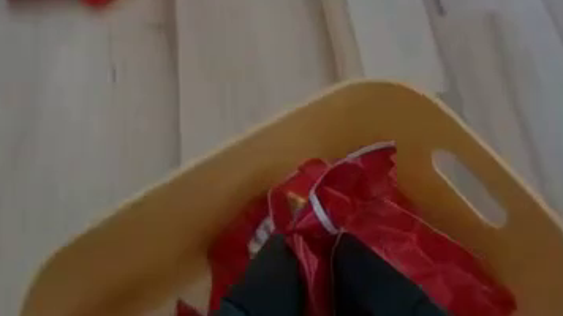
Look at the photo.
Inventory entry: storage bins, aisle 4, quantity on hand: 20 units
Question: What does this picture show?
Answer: A dark gripper reaches toward a crumpled, shiny red package in a yellow-orange bin on a pale wooden surface.

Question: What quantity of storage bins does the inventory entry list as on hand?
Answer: 20 units

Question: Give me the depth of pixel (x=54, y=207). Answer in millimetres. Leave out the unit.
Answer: 211

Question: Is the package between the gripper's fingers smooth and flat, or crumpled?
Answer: Crumpled

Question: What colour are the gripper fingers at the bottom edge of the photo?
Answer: Black

